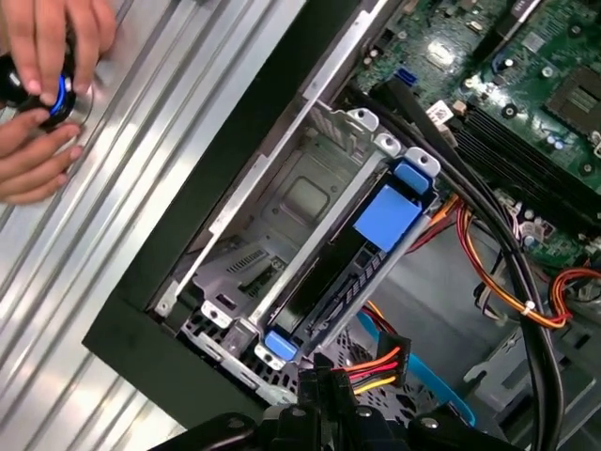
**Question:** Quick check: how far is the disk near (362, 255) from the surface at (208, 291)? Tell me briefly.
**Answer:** From the disk near (362, 255) to the surface at (208, 291) it is 8.3 centimeters.

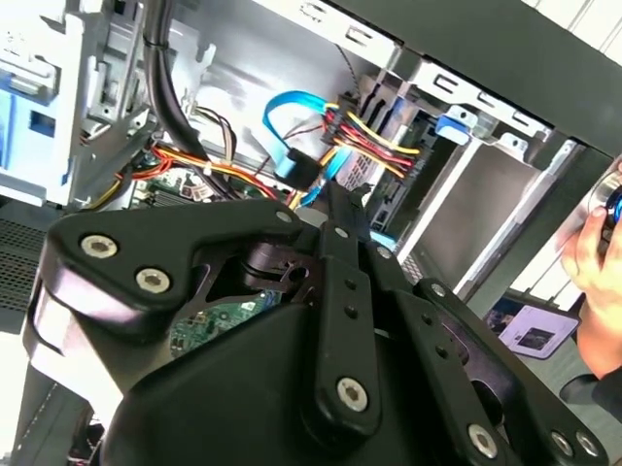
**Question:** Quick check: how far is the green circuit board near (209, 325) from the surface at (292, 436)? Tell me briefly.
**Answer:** From the green circuit board near (209, 325) to the surface at (292, 436) it is 39.4 centimeters.

